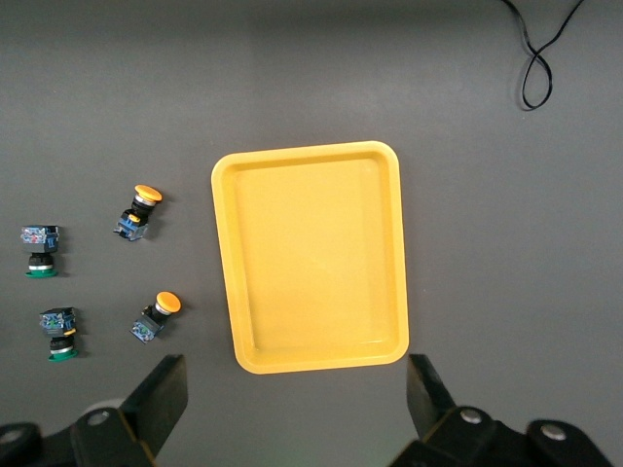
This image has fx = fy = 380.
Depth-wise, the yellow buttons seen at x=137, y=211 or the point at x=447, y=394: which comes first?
The point at x=447, y=394.
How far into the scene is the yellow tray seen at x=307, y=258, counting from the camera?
576 millimeters.
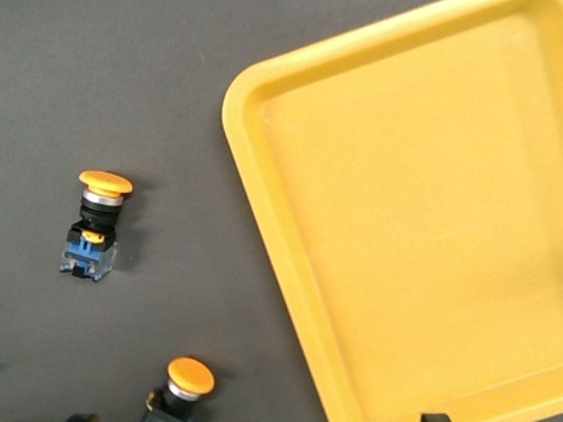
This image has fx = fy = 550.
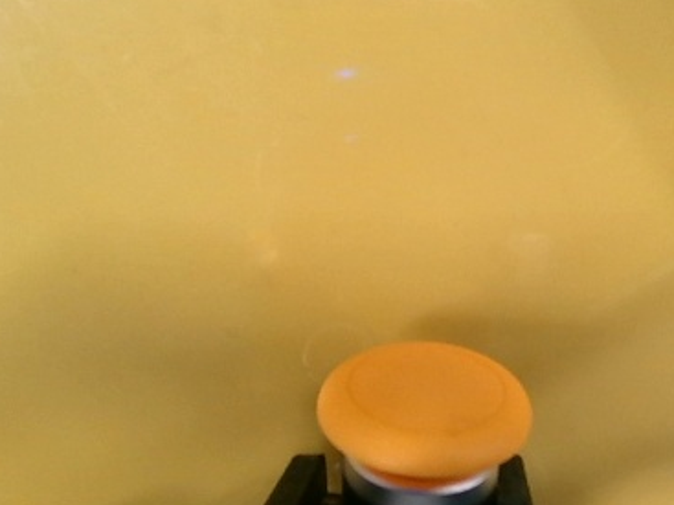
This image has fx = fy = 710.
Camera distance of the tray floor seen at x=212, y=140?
146 millimeters.
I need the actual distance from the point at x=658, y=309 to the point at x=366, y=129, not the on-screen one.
76 millimeters.
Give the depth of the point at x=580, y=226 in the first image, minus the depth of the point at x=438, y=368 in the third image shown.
427 millimeters.
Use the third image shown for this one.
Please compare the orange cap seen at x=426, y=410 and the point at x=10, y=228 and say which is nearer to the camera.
The orange cap seen at x=426, y=410.
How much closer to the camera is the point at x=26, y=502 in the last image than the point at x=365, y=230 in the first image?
397 millimeters.
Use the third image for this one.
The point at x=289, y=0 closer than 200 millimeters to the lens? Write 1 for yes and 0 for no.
1
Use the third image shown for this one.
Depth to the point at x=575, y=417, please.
160 millimeters.
